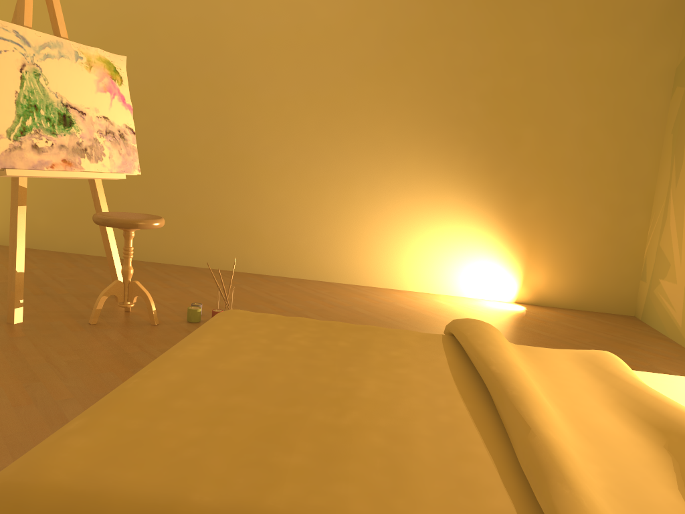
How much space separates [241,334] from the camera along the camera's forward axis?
1579mm

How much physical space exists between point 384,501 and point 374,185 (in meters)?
3.81

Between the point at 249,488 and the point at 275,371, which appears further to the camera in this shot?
the point at 275,371

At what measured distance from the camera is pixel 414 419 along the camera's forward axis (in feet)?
3.71

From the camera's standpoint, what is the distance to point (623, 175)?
4331 mm

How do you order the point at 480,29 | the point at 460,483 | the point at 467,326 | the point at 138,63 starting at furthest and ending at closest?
the point at 138,63
the point at 480,29
the point at 467,326
the point at 460,483

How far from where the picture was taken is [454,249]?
14.9 feet

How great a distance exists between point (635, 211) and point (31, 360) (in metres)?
4.01

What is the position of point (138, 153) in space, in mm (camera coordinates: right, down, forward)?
(-1617, -821, 4710)

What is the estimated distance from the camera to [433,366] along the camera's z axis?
1.47 meters

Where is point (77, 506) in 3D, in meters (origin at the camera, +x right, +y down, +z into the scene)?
(-0.35, 0.33, 0.79)

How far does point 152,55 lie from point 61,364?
9.78 ft

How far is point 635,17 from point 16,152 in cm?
405

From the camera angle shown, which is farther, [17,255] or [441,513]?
[17,255]

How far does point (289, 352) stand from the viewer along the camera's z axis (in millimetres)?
1469

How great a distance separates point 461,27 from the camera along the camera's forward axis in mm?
4318

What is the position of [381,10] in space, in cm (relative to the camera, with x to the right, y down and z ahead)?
(29, -181, 436)

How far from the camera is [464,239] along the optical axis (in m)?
4.52

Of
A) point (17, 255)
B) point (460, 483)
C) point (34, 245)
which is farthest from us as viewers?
point (34, 245)

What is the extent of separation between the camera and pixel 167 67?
4594 millimetres

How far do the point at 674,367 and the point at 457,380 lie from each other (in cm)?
239

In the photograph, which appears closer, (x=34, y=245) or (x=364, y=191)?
(x=364, y=191)

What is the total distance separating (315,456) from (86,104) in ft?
9.74
